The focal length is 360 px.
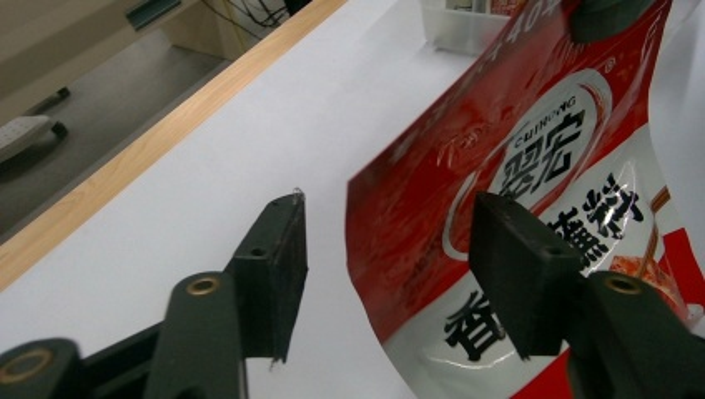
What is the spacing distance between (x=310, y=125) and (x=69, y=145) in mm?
1572

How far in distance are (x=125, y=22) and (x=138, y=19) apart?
47 millimetres

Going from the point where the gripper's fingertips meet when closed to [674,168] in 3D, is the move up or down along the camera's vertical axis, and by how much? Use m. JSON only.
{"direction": "up", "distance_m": 0.029}

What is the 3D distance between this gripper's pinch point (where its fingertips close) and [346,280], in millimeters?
144

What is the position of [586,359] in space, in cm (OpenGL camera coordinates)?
(4.1, -2.8, -6.3)

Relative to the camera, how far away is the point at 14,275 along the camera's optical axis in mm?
320

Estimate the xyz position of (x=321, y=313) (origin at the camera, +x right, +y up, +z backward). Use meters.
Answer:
(-0.021, -0.075, -0.236)

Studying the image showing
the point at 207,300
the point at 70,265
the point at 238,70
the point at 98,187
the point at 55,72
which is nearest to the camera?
the point at 207,300

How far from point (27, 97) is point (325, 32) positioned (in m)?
1.109

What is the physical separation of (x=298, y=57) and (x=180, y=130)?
164mm

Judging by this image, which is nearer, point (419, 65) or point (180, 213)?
point (180, 213)

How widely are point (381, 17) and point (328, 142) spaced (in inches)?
9.02

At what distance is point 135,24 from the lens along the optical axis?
1218 mm

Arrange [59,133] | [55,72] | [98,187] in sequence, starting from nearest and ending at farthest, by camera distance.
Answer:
1. [98,187]
2. [55,72]
3. [59,133]

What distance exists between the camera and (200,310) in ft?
0.207

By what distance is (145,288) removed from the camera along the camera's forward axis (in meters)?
0.271

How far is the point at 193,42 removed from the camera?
67.58 inches

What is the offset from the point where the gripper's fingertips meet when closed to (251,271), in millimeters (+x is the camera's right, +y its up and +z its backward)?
(-30, -7, 40)

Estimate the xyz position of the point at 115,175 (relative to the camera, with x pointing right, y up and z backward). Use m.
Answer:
(-0.257, 0.026, -0.388)

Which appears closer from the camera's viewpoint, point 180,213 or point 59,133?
point 180,213

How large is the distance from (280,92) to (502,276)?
36.1cm

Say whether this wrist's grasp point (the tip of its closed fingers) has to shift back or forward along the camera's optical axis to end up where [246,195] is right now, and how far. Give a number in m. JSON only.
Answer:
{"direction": "forward", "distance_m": 0.198}

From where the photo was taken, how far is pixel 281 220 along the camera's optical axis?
3.53 inches

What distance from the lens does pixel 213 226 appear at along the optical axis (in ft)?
0.973

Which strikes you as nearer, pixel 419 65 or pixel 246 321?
pixel 246 321

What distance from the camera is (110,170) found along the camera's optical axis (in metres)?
0.395

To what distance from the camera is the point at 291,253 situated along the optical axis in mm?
88
